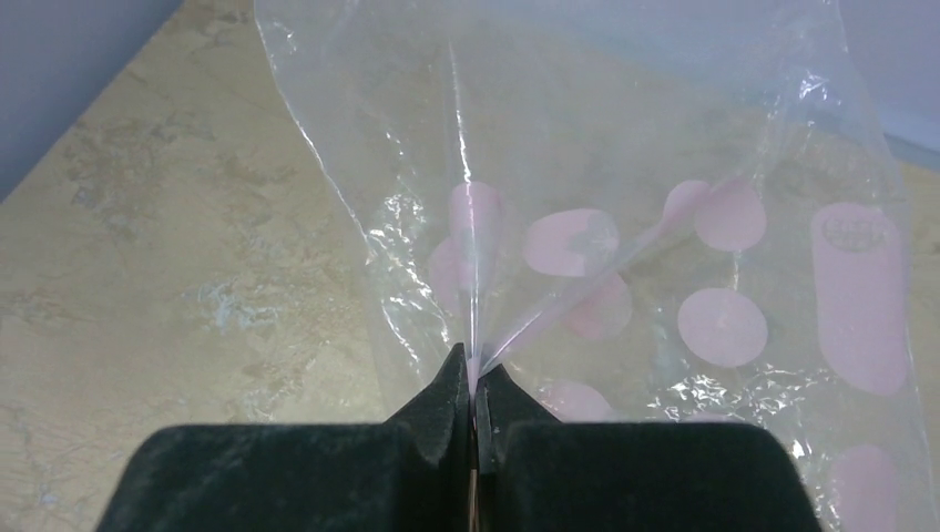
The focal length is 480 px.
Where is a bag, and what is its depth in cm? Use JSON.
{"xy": [612, 172], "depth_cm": 39.2}
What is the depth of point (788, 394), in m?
0.334
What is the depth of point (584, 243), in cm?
37.2
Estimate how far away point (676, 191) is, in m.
0.385
